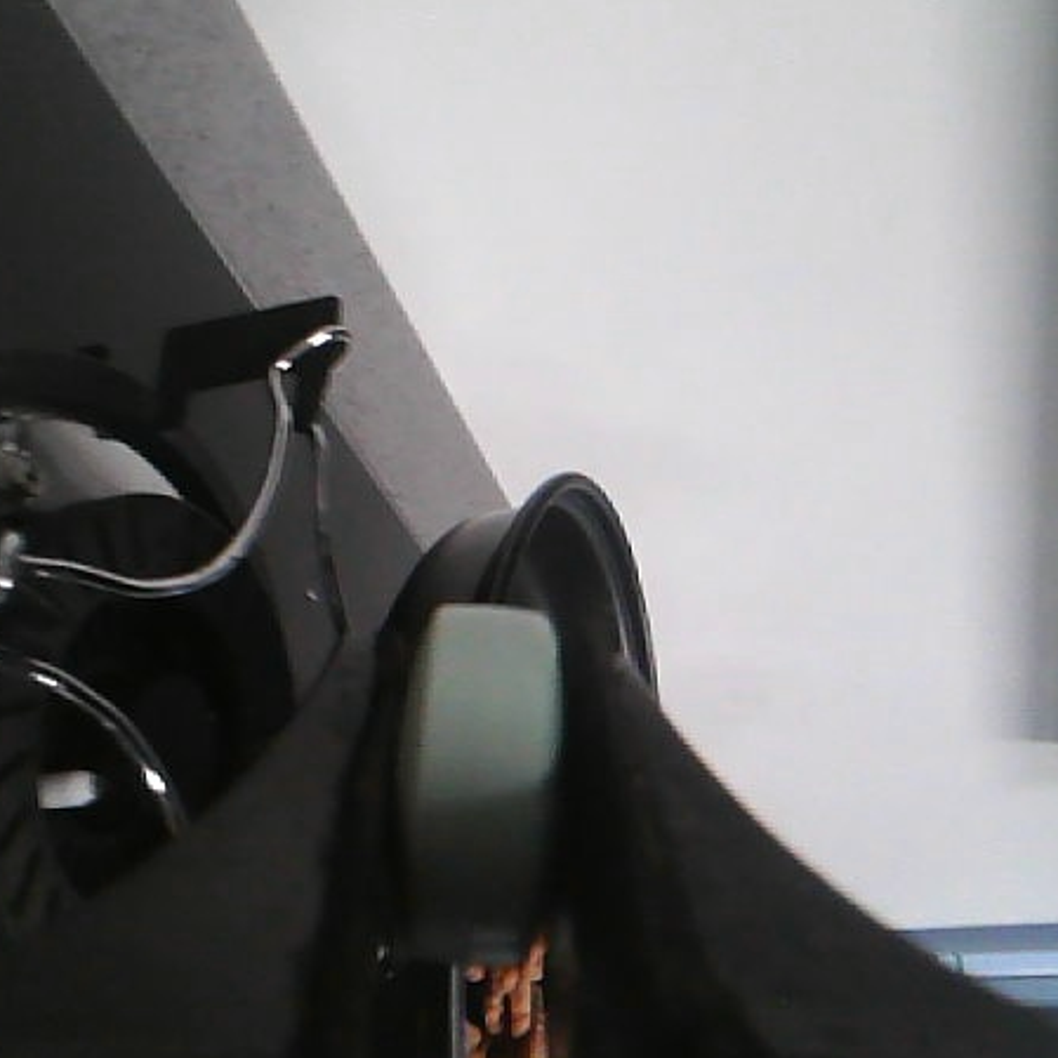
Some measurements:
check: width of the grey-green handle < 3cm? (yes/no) yes
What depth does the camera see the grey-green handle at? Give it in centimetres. 10.3cm
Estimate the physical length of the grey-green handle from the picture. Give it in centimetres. 3.3cm
